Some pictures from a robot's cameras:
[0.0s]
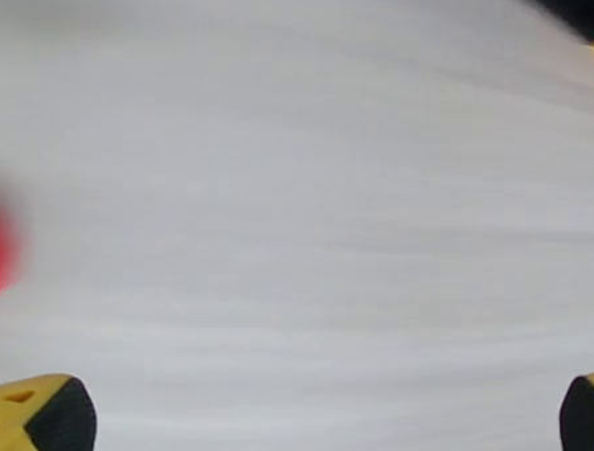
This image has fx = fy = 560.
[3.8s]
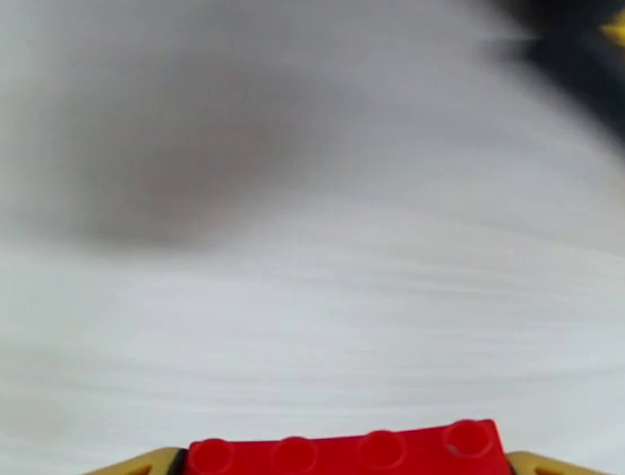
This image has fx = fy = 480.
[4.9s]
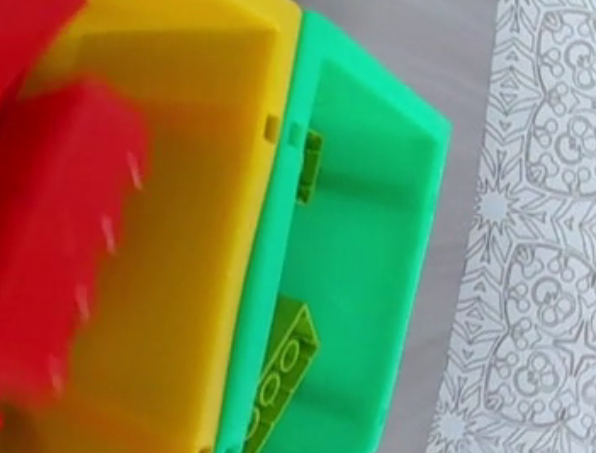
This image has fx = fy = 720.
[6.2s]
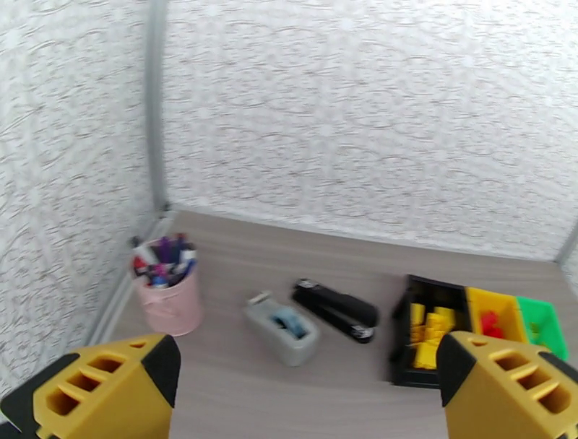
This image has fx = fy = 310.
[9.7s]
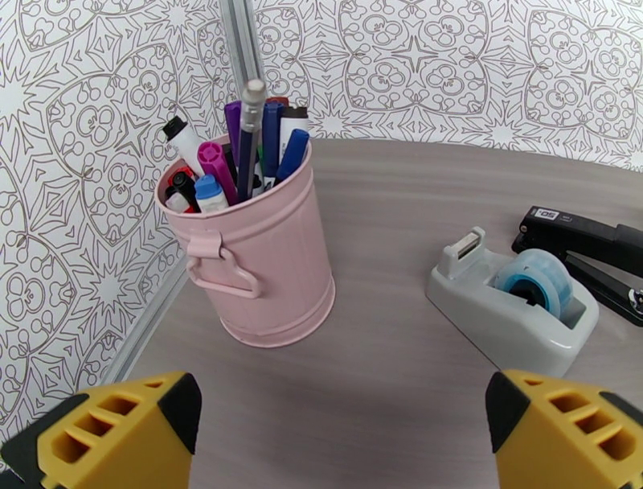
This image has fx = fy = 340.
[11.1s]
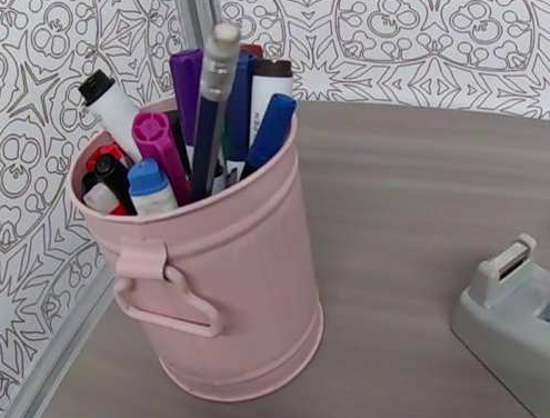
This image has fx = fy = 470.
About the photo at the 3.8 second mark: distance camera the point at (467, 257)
I'd say 6.2 inches.
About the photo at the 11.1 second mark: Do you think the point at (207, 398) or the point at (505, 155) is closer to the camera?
I'd say the point at (207, 398).
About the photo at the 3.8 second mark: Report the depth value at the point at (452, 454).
About 2.8 inches.
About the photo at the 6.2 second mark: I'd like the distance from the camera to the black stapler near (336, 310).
17.8 inches, roughly.
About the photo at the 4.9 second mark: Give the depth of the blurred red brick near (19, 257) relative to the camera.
About 5.6 inches.
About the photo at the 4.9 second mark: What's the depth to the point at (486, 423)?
Somewhere near 25.2 inches.
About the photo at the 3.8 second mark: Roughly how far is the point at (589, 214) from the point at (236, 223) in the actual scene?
Roughly 5.5 inches.
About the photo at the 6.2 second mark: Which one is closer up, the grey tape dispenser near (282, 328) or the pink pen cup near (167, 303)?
It looks like the pink pen cup is nearer.
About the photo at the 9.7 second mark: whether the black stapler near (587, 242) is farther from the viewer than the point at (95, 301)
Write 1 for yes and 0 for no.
0
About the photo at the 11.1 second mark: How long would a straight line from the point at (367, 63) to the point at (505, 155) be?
roughly 6.7 inches
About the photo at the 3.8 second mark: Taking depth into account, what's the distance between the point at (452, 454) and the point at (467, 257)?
Close to 3.8 inches.
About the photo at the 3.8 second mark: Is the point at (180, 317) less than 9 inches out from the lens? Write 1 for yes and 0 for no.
1
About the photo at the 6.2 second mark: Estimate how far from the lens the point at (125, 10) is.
That's 13.9 inches.
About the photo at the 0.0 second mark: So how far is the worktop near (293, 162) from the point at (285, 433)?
About 5.5 inches apart.
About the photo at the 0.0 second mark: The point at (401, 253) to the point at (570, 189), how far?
Somewhere around 4.1 inches.
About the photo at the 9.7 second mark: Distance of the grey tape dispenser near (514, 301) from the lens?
I'd estimate 6.6 inches.
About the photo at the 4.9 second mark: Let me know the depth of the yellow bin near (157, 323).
7.4 inches from the camera.
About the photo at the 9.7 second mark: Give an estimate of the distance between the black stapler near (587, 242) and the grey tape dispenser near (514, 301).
4.0 inches
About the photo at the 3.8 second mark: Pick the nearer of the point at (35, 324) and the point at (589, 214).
It's the point at (35, 324).
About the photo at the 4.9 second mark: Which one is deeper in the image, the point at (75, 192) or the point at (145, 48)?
The point at (145, 48), by depth.
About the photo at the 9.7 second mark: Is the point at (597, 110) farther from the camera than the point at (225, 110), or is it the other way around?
I'd go with the point at (597, 110).
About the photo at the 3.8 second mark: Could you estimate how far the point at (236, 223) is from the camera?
Its depth is about 5.1 inches.
